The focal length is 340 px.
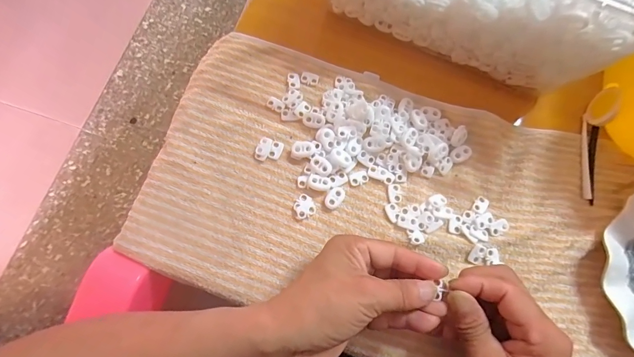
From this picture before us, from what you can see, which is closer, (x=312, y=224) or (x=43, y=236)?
(x=312, y=224)

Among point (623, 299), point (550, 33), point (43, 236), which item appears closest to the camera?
point (550, 33)

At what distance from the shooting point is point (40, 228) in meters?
0.77

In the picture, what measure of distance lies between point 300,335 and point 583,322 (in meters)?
0.27

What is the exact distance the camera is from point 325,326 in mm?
221

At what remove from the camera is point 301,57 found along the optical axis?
1.181 feet

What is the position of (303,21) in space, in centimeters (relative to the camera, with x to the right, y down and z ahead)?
(-1.6, -18.9, 41.0)

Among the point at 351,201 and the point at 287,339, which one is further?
the point at 351,201

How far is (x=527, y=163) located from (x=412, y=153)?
0.12 meters

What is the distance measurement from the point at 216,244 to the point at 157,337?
0.09m

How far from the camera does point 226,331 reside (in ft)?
0.73

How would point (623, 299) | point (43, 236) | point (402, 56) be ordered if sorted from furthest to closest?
point (43, 236)
point (402, 56)
point (623, 299)

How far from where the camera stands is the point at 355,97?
1.149ft

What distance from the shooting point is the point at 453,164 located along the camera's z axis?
0.34 meters

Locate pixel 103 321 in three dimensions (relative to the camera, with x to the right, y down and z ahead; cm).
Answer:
(-15.2, 10.1, 24.1)

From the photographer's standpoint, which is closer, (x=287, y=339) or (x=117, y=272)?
(x=287, y=339)

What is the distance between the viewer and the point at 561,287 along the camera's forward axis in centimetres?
31.6

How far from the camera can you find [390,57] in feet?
1.38

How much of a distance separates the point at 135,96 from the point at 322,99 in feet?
2.47

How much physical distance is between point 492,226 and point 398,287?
13.6 centimetres

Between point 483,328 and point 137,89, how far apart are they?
0.95 metres

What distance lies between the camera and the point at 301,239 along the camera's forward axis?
1.037 feet

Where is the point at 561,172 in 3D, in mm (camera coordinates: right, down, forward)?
(247, -7, 343)
